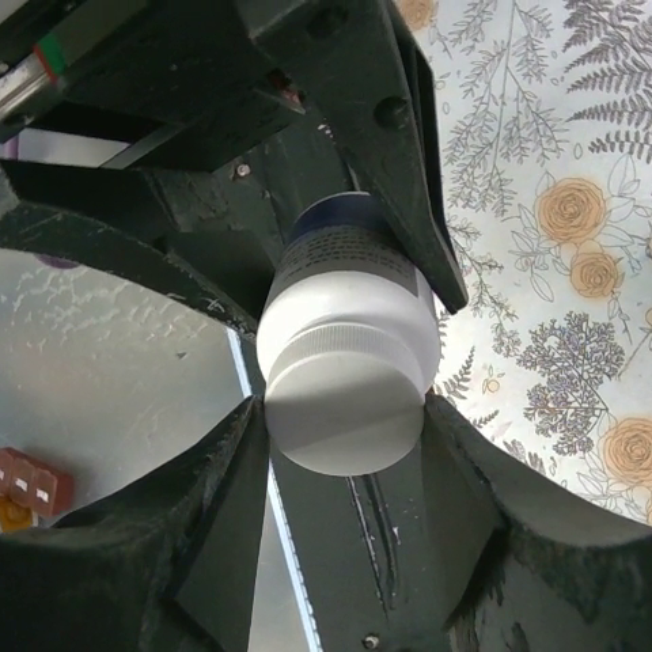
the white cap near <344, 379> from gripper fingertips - 0.016 meters
